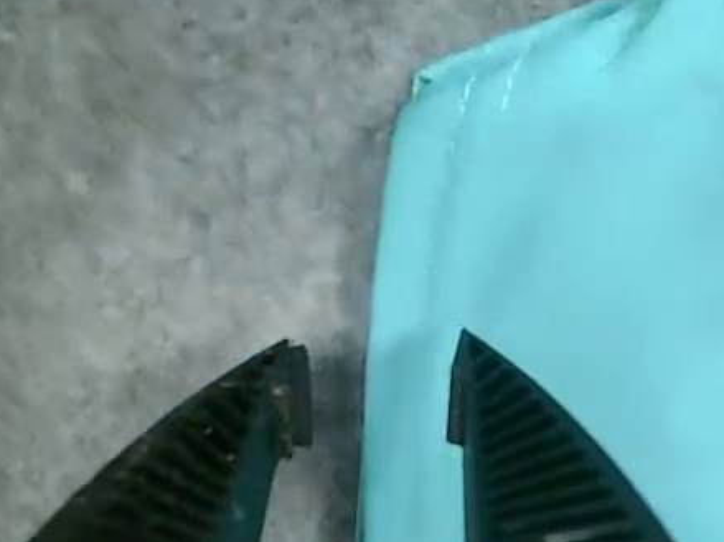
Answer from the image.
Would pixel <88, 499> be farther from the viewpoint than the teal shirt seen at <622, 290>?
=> Nope
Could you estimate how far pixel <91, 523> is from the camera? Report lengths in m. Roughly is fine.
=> Roughly 0.09 metres.
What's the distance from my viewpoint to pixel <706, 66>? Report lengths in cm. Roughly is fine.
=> I'd estimate 12 centimetres.
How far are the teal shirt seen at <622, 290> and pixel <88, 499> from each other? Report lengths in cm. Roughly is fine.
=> About 10 centimetres, straight-line.
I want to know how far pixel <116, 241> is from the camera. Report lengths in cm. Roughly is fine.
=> The depth is 13 centimetres.
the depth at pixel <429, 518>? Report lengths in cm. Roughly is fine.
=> Its depth is about 16 centimetres.
